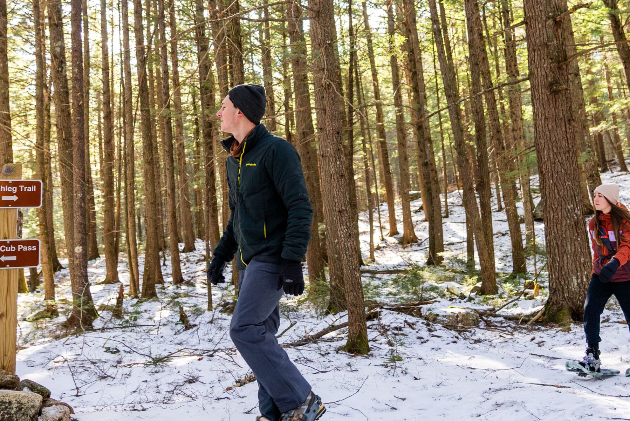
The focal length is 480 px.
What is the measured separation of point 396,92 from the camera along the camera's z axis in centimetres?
1784

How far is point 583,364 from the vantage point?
5.00m

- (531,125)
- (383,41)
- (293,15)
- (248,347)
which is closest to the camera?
(248,347)

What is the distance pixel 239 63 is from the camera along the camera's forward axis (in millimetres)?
9600

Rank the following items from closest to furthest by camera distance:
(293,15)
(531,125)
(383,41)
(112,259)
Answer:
(293,15), (383,41), (112,259), (531,125)

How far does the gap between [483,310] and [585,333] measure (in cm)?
383

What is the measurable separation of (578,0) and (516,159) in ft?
21.6

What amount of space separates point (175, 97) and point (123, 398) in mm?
10910

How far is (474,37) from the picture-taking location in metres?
10.5

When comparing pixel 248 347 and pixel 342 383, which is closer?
pixel 248 347

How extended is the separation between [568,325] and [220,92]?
33.5 feet

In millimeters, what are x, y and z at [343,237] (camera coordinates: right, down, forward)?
(360, 326, 5990)

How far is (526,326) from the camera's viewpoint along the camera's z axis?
7.51 meters

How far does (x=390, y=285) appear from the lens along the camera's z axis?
12502 millimetres

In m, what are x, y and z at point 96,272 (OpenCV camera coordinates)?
(-8.93, 2.49, 20.91)

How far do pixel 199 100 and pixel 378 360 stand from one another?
1128cm

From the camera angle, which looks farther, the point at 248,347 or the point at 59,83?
the point at 59,83

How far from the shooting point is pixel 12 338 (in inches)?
196

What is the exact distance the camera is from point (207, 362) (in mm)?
6424

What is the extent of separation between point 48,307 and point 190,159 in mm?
18591

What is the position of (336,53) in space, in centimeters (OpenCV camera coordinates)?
(38, -265, 801)

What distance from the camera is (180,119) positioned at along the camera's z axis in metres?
16.9
